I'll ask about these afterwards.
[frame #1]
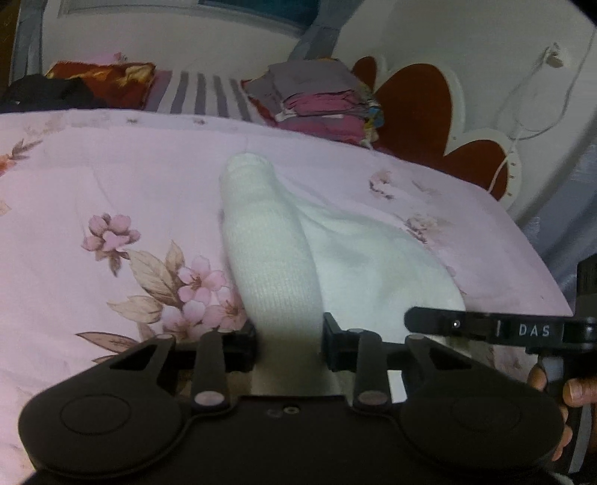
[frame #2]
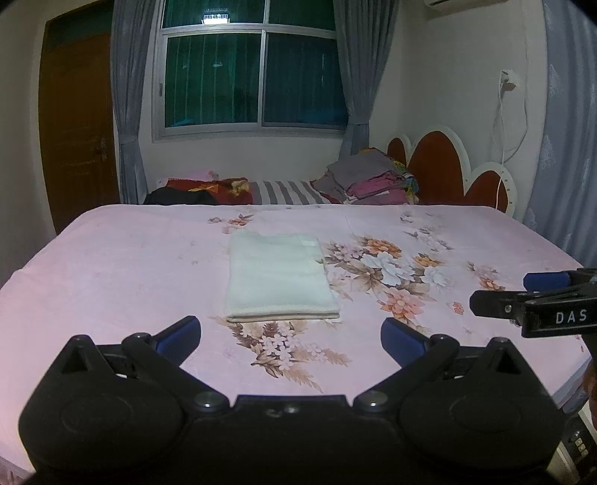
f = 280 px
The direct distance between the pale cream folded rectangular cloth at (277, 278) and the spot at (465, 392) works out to 0.443 m.
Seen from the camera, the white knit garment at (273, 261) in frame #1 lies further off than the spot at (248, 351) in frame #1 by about 0.034 m.
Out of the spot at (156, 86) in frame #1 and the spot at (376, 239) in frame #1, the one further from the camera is the spot at (156, 86) in frame #1.
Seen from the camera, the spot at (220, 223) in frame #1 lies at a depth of 0.245 m.
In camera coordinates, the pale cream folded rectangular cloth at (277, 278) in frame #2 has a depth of 0.491 m.
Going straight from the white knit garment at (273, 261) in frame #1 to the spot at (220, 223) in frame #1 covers 0.119 m.
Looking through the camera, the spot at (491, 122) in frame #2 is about 1.156 m away.
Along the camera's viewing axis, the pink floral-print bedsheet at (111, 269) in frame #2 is 0.469 m out.
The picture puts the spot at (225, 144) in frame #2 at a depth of 2.020 m.
